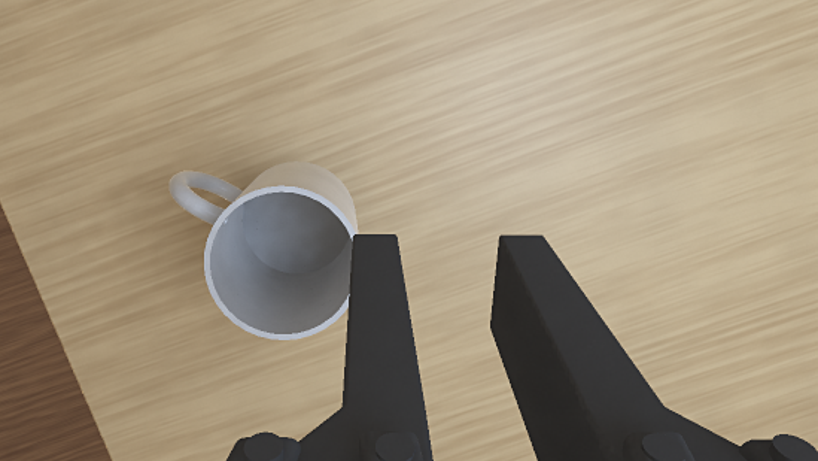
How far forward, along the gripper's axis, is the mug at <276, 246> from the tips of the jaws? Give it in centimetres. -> Roughly 26.7 cm.
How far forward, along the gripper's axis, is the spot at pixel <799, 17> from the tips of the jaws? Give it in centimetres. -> Roughly 31.1 cm.
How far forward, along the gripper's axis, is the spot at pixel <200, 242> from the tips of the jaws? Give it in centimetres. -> Roughly 27.1 cm.
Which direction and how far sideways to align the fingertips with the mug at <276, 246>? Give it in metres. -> Left by 0.067 m.
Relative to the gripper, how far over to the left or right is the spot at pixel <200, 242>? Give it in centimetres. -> Left by 11.8 cm.
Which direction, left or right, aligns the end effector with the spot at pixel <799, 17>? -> Right.
